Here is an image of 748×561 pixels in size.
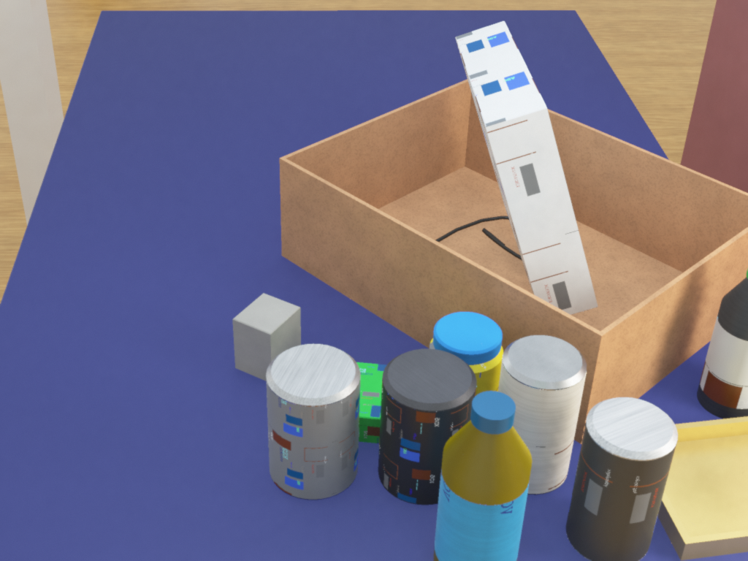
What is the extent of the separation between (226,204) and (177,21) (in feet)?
1.878

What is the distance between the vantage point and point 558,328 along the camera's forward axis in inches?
35.53

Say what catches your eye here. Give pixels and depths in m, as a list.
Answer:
- bottle [483,485]: 0.739 m

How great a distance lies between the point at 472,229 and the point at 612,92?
44.3 cm

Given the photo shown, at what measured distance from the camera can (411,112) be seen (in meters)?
1.213

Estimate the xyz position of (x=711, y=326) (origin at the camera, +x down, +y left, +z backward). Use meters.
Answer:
(0.045, -0.331, -1.051)

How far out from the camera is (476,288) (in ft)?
3.142

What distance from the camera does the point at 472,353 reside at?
0.886 meters

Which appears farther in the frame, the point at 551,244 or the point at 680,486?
the point at 551,244

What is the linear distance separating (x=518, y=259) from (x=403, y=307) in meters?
0.184

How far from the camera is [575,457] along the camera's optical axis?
925 millimetres

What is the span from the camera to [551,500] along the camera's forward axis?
883 millimetres

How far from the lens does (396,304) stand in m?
1.053

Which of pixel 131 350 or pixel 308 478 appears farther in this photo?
pixel 131 350

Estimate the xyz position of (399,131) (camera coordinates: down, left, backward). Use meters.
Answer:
(-0.169, -0.028, -1.212)

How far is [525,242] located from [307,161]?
0.280 metres

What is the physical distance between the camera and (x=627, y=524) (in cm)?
79.6

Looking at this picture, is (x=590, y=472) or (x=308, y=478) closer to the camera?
(x=590, y=472)
